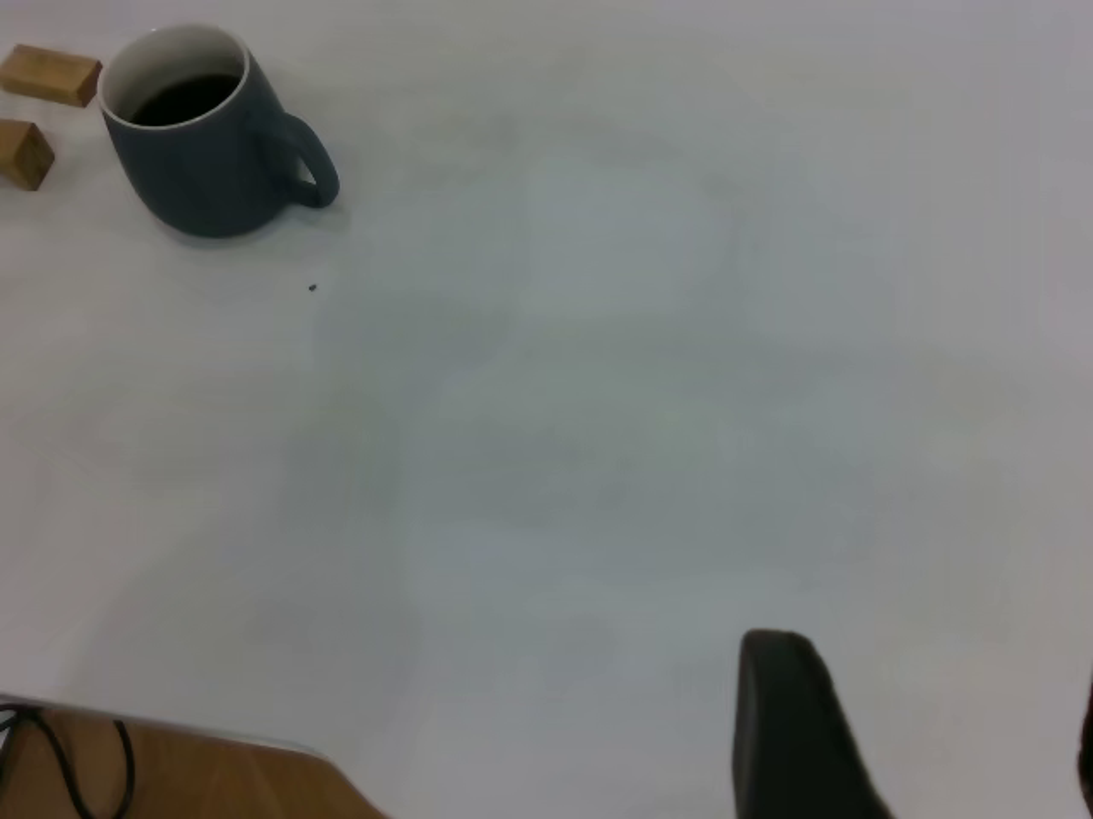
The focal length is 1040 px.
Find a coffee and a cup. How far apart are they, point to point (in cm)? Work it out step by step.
Coffee: at (180, 103), depth ≈ 58.9 cm
Cup: at (210, 149), depth ≈ 55.8 cm
Gap in the image plane ≈ 4.3 cm
Depth gap = 58.9 − 55.8 = 3.1 cm
Total distance = √(gap in the image plane² + depth gap²) = √(4.3² + 3.1²) = 5.3 cm
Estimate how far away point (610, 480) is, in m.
0.53
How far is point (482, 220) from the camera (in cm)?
61.7
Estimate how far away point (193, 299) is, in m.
0.60
